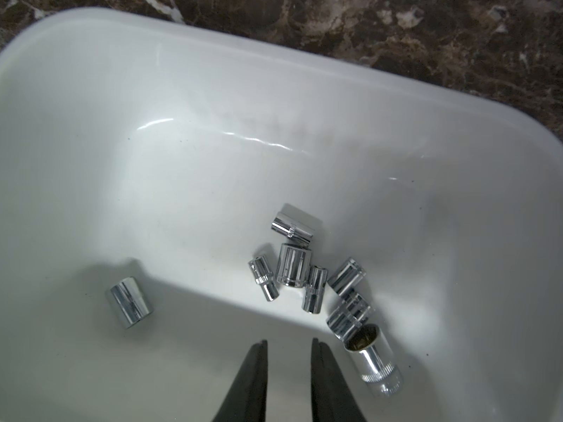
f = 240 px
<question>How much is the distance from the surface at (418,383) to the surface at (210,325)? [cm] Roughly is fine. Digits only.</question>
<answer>13</answer>
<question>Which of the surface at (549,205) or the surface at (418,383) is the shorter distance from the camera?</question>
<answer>surface at (549,205)</answer>
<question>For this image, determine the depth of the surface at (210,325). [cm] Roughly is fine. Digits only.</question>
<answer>16</answer>
